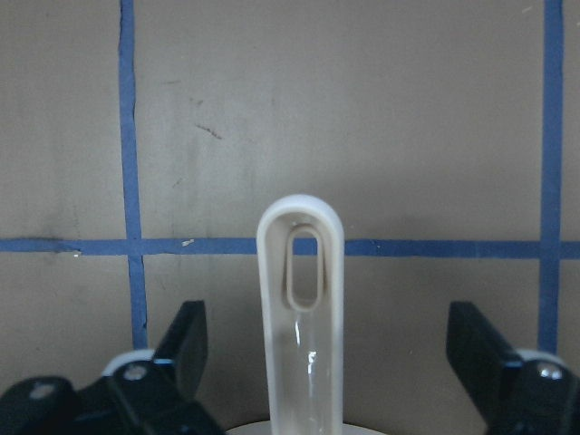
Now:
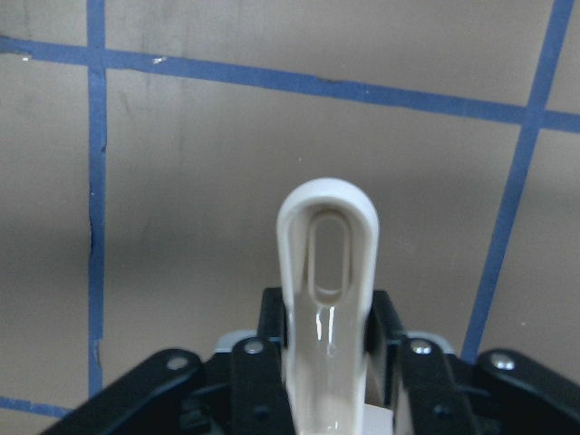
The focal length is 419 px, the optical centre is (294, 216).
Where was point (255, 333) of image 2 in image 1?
on the gripper
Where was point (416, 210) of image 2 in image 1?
hidden
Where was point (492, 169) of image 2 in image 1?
[520, 306]
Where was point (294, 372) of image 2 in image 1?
out of view
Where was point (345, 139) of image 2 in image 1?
[365, 292]
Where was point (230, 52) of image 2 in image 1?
[248, 227]
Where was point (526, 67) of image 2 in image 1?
[531, 204]
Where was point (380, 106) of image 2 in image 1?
[393, 258]
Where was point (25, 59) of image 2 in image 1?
[76, 255]
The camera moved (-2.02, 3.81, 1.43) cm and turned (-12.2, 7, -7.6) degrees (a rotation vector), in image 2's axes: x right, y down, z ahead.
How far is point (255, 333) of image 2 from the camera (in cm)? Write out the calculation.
Match in image 1: it moves with the camera, so can't triangulate
Depth by eye ≈ 11.9 cm
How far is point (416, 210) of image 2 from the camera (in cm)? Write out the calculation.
Match in image 1: hidden, so can't triangulate
Depth by eye ≈ 23.9 cm
